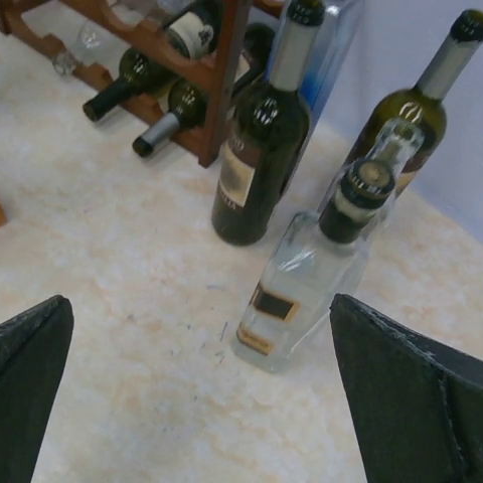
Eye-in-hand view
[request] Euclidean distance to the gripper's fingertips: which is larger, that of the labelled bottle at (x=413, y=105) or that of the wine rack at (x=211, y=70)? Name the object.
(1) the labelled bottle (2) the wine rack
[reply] (2)
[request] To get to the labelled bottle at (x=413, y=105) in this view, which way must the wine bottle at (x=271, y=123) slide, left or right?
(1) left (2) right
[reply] (2)
